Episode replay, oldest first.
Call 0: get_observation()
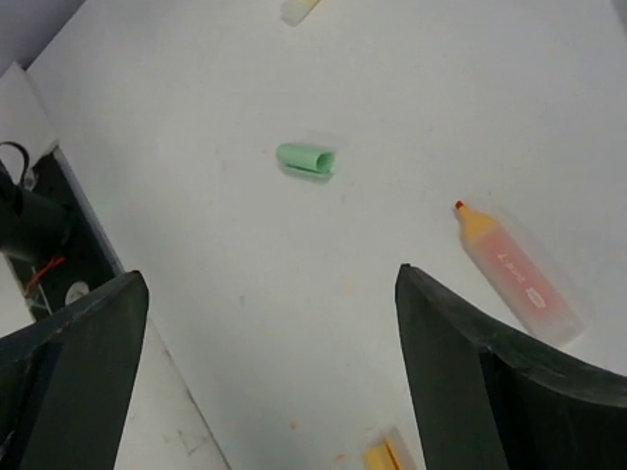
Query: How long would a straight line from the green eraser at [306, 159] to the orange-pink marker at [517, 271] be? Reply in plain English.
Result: It comes to 16.5 centimeters.
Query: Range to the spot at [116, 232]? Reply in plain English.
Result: 50.4 centimeters from the camera.
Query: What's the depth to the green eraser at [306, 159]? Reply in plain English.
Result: Roughly 40.7 centimeters from the viewpoint.
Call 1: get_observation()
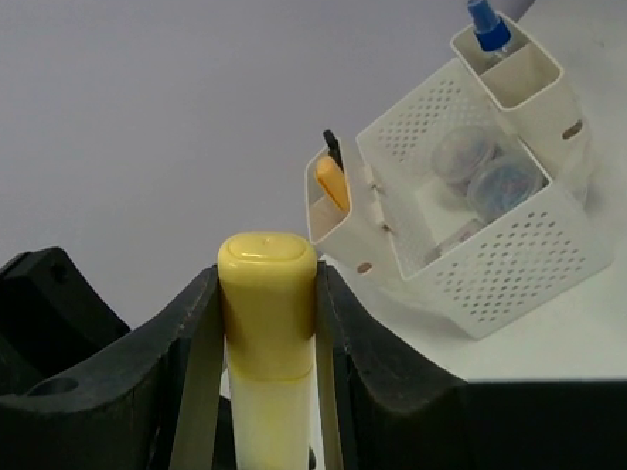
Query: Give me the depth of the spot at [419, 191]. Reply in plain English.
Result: The depth is 59.1 centimeters.
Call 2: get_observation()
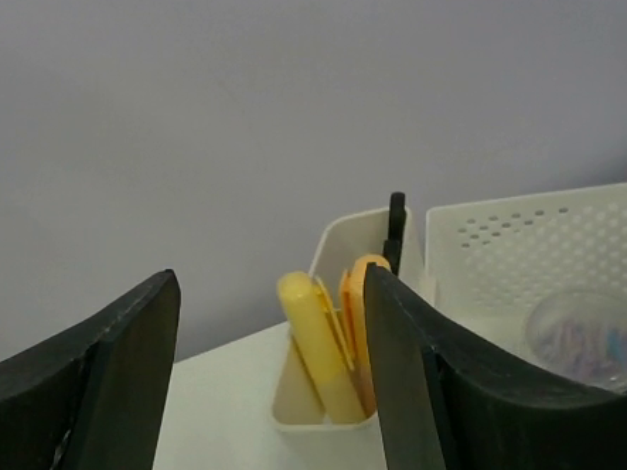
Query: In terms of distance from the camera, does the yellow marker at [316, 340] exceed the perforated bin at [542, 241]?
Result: no
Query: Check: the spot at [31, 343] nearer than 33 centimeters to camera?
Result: no
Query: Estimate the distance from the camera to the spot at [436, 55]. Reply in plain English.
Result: Around 35.4 centimeters.
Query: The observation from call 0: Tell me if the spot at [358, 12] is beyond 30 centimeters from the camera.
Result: yes
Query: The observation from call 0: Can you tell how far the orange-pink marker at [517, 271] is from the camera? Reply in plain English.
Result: About 32.6 centimeters.
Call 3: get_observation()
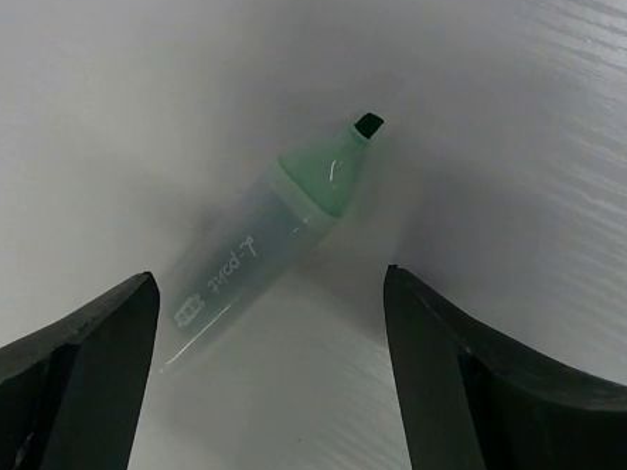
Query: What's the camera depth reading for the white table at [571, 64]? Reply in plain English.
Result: It's roughly 12.5 centimeters from the lens.
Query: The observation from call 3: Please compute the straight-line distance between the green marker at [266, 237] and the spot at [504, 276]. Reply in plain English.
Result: 6.2 centimeters or so.
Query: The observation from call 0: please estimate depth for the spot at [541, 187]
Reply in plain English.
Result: Its depth is about 34.4 centimeters.
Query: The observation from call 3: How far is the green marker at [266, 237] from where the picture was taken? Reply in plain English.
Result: Roughly 15.3 centimeters from the viewpoint.
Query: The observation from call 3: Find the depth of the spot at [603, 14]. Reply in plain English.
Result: 12.0 centimeters, roughly.
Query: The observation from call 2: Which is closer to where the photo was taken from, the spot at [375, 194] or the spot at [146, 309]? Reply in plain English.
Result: The spot at [146, 309], by the look of it.
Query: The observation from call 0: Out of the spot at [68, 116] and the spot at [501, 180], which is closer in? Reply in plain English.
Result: It's the spot at [501, 180].
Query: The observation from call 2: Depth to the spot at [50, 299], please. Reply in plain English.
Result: Somewhere near 40.1 centimeters.
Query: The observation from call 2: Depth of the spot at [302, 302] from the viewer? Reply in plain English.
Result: 21.0 centimeters or so.
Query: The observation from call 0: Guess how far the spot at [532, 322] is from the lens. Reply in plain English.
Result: The camera is 32.0 centimeters from the spot at [532, 322].
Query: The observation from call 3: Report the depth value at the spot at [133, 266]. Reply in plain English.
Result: Around 18.2 centimeters.
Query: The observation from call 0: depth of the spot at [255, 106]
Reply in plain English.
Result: 47.1 centimeters.
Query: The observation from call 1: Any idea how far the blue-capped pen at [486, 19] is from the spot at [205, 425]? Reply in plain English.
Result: Somewhere around 37.8 centimeters.
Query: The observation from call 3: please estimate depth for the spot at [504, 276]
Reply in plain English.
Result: I'd say 14.2 centimeters.
